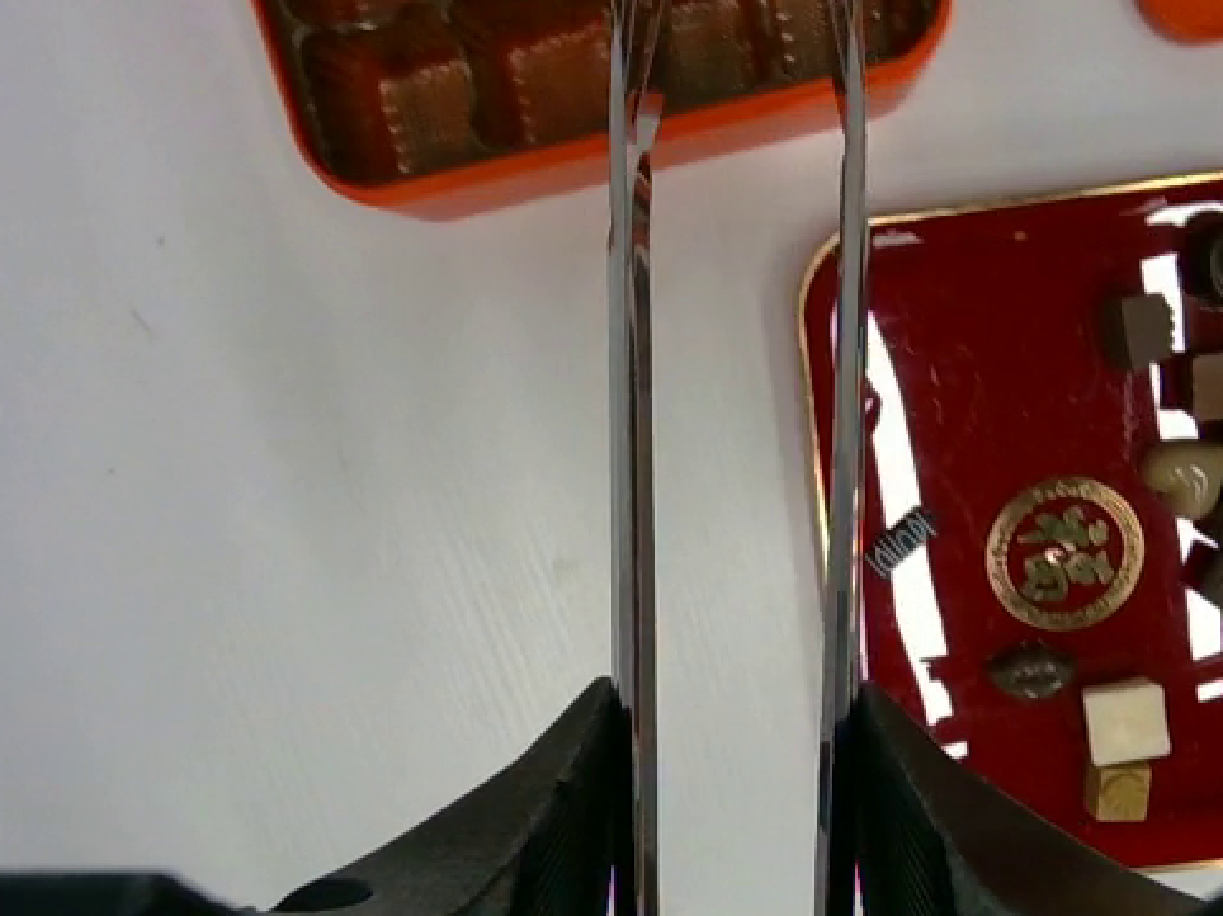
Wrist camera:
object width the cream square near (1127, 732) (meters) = 0.03
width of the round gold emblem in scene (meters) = 0.05
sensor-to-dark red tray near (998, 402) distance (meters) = 0.34
